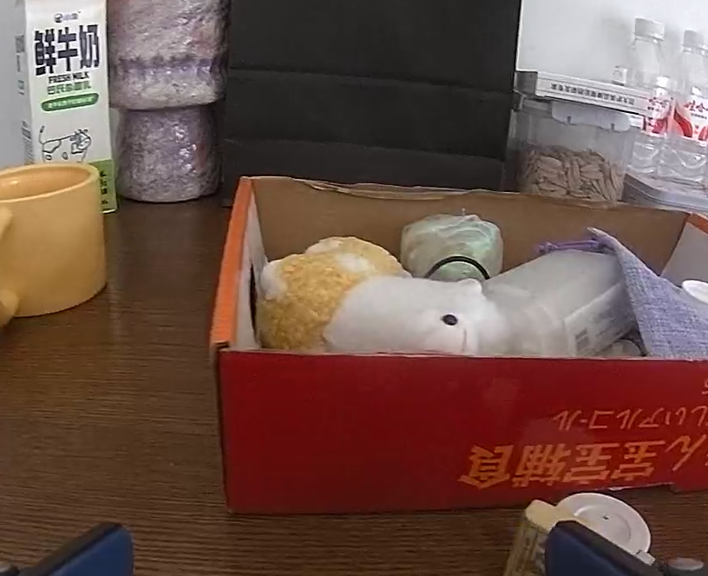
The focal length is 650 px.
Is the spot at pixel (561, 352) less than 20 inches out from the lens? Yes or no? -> yes
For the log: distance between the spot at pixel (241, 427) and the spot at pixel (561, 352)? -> 5.9 inches
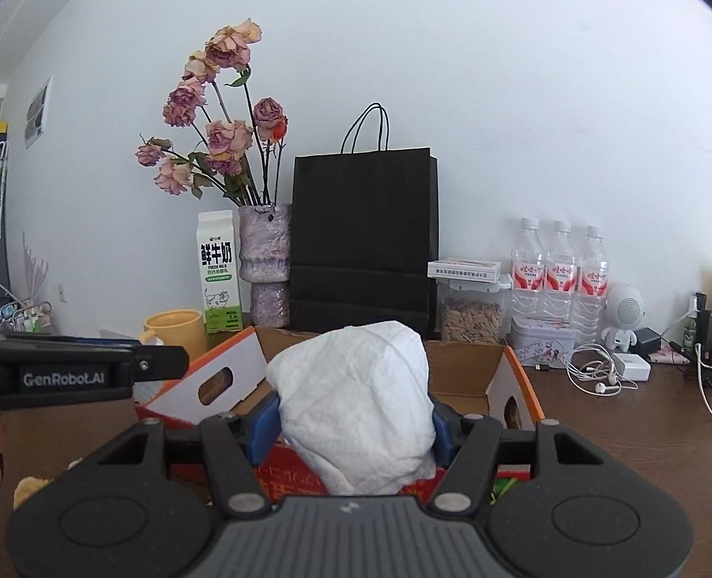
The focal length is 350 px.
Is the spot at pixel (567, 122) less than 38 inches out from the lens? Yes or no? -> yes
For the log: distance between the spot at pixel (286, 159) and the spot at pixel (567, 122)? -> 22.4 inches
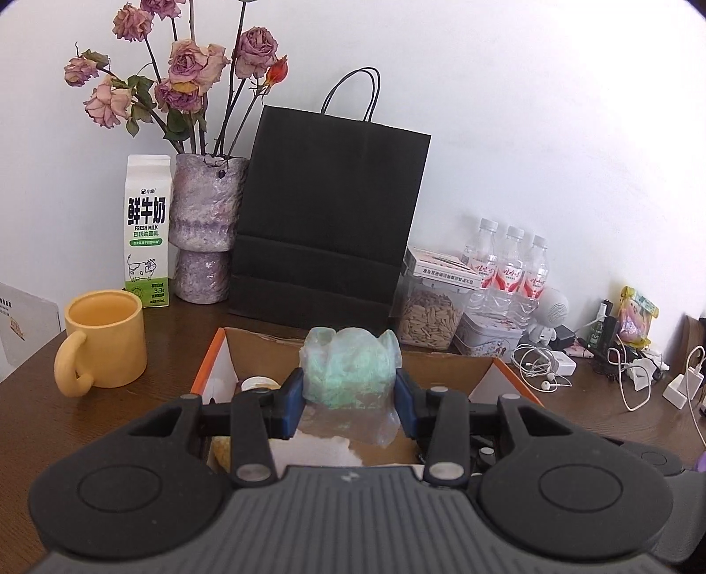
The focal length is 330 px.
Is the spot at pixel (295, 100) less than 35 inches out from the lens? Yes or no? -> yes
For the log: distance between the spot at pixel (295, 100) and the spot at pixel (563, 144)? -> 20.9 inches
